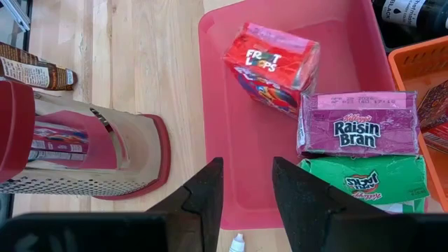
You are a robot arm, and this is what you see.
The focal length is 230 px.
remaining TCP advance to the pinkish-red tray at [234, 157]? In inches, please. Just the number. 6.8
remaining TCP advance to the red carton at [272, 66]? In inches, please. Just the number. 3.9
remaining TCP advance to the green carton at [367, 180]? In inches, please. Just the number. 1.1
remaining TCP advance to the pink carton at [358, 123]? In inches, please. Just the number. 1.9
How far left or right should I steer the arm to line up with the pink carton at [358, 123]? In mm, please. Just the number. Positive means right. +80
